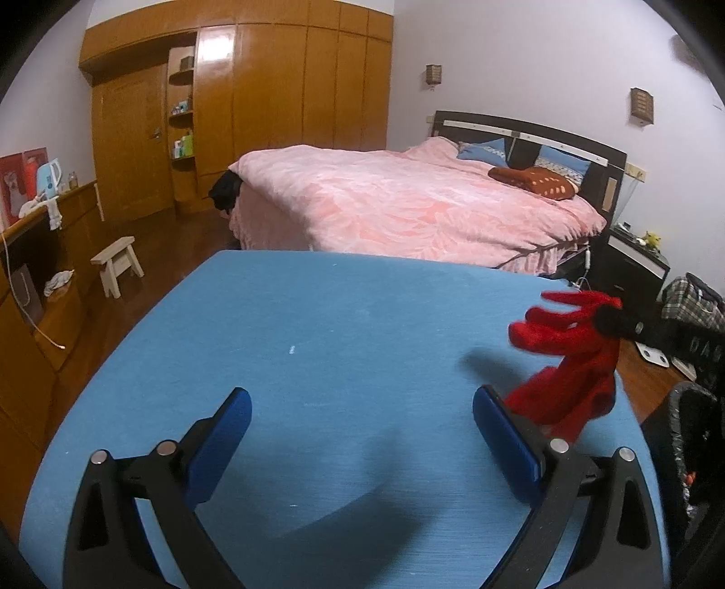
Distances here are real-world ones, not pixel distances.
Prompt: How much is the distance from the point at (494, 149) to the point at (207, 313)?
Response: 237.2 centimetres

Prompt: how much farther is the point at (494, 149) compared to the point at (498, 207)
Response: 109.6 centimetres

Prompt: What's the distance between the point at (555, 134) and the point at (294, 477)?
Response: 244.5 centimetres

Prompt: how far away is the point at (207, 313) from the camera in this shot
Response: 27.7 centimetres

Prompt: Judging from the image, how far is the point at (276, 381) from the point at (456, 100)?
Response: 296.6 centimetres

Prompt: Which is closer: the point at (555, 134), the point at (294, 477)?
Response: the point at (294, 477)

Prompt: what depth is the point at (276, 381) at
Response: 21.2 centimetres

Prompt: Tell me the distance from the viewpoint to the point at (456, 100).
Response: 204.9 centimetres

